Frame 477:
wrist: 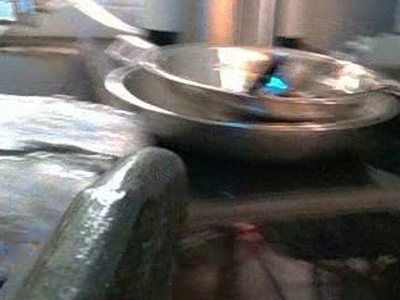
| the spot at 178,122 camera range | 26.9 cm |
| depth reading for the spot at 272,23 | 52.6 cm |
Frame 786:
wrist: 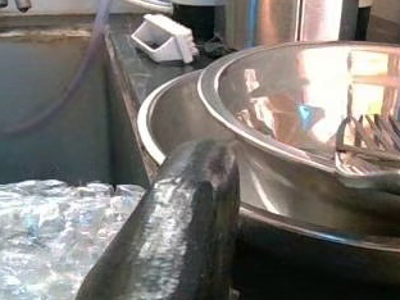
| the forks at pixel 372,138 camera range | 20.5 cm |
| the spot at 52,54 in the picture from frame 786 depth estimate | 53.2 cm |
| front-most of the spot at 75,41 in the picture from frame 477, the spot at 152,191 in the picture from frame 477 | The spot at 152,191 in the picture from frame 477 |
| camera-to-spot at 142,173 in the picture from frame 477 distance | 7.7 cm |
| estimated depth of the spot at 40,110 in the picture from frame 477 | 27.2 cm |
